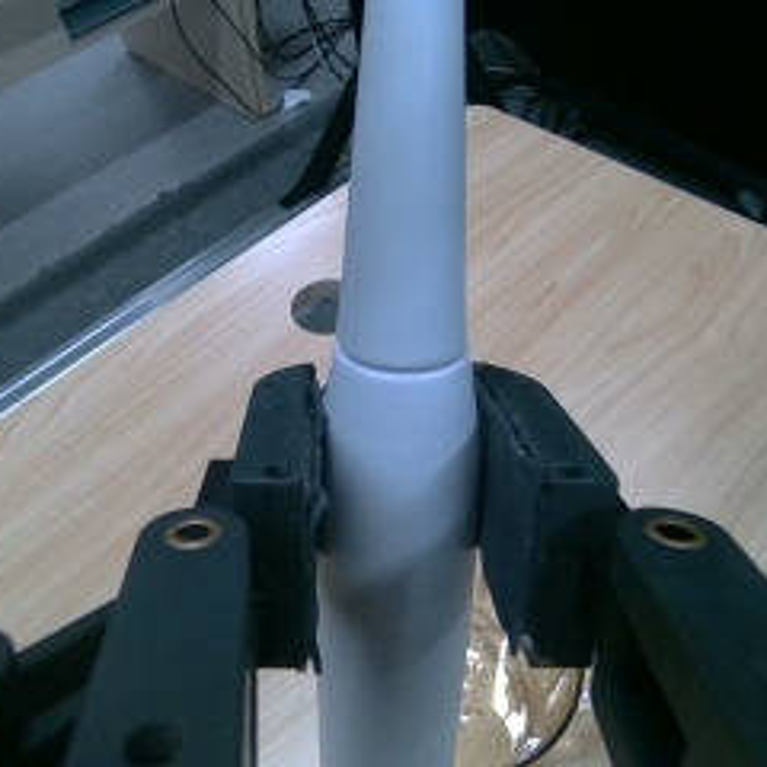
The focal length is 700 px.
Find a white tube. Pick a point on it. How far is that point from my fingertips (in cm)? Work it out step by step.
Where the fingertips would meet: pixel (382, 429), depth ≈ 11.4 cm
White tube: pixel (394, 567), depth ≈ 9.4 cm
Ahead = object depth − fingertip depth = 9.4 − 11.4 = -2.0 cm
Right of the fingertips ≈ 0.0 cm
Down from the fingertips ≈ 1.7 cm
Distance = √(ahead² + right² + down²) = √((-2.0)² + 0.0² + 1.7²) = 2.6 cm
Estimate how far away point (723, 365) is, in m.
0.402
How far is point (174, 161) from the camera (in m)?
1.615
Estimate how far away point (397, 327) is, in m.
0.084
